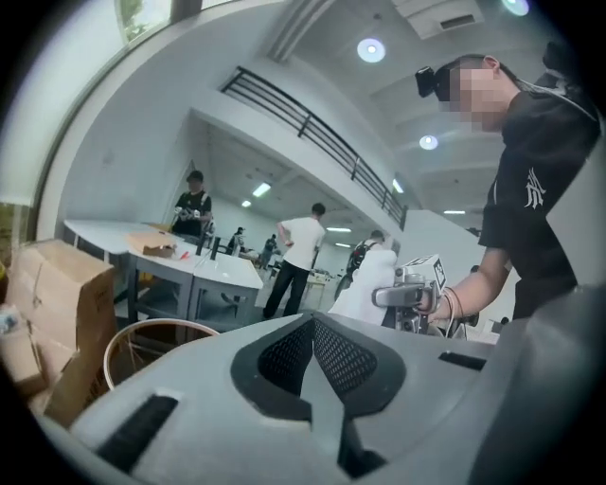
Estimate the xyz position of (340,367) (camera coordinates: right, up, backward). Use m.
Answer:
(0.021, -0.076, -0.070)

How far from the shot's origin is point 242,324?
0.808 metres

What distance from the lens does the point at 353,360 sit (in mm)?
63

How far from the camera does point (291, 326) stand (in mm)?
92

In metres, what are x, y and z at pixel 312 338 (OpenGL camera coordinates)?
(0.006, -0.076, -0.102)

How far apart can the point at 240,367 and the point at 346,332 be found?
61mm

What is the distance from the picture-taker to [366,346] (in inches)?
2.42

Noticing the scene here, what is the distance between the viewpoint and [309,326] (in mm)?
101

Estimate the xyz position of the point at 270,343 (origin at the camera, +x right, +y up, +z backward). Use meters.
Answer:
(-0.019, -0.054, -0.067)

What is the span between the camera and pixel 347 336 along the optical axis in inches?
2.88

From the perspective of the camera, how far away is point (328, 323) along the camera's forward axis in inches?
3.68

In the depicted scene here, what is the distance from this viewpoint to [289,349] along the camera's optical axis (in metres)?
0.077

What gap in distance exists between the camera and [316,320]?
10.2 centimetres
